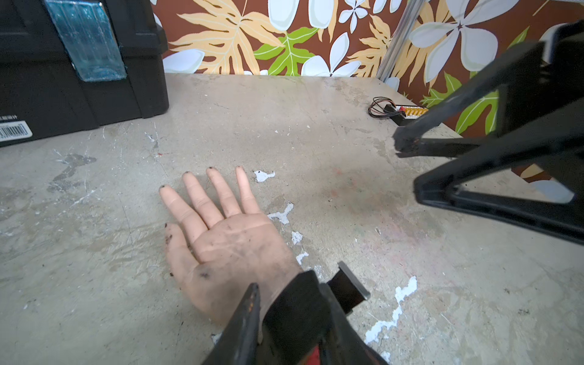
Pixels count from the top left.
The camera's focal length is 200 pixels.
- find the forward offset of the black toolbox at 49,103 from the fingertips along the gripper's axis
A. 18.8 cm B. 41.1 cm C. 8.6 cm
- A
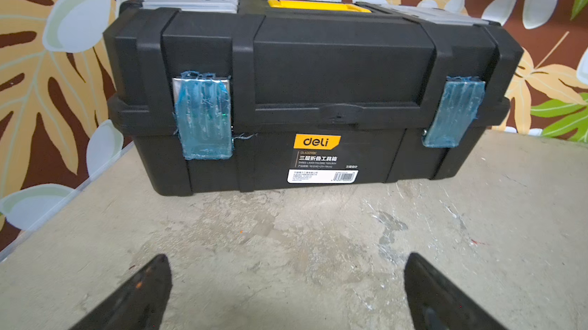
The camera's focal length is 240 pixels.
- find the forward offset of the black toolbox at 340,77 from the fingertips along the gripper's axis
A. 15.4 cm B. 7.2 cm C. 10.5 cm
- A
